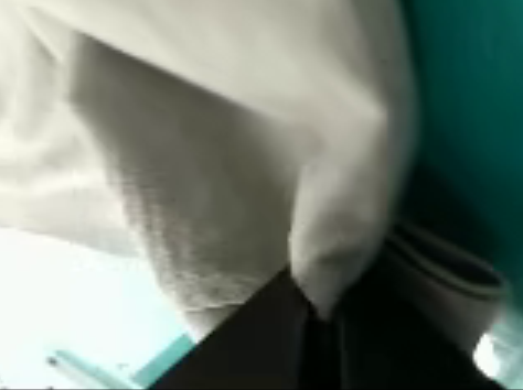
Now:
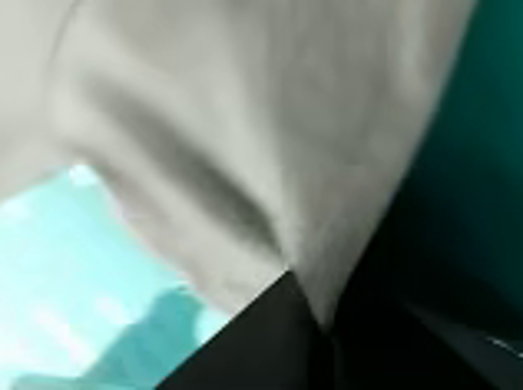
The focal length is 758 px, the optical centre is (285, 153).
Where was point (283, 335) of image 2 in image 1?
on the gripper
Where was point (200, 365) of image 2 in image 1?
on the gripper
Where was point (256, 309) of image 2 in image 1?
on the gripper
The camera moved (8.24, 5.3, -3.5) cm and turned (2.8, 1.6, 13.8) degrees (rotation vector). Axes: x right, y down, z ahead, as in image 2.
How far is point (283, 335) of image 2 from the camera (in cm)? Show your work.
Same point in image 1: it moves with the camera, so can't triangulate
Depth by eye ≈ 14.5 cm
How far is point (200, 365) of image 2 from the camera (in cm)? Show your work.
Same point in image 1: it moves with the camera, so can't triangulate
Depth by eye ≈ 13.2 cm
